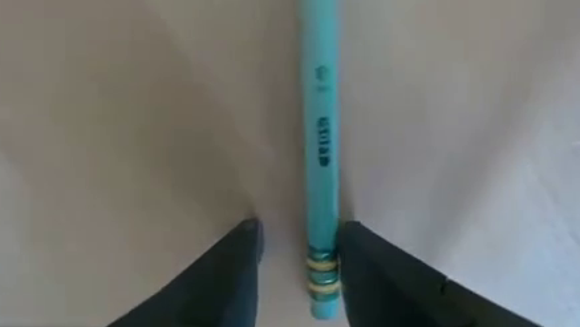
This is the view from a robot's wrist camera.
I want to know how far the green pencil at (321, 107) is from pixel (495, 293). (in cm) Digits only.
7
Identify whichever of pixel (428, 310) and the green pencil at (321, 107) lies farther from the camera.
green pencil at (321, 107)
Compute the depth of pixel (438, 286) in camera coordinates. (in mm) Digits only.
70
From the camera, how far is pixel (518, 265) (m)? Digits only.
0.11
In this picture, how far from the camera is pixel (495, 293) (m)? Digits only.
0.11
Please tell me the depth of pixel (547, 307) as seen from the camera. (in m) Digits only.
0.11
